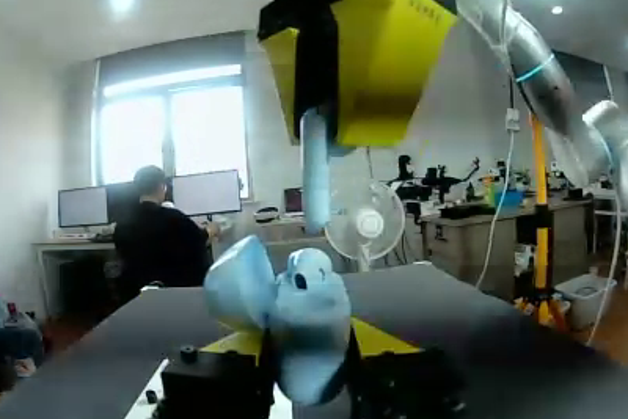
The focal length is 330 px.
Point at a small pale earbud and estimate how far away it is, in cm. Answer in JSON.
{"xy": [313, 171], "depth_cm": 8.3}
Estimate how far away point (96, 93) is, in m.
2.733
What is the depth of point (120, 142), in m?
2.846
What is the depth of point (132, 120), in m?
2.851
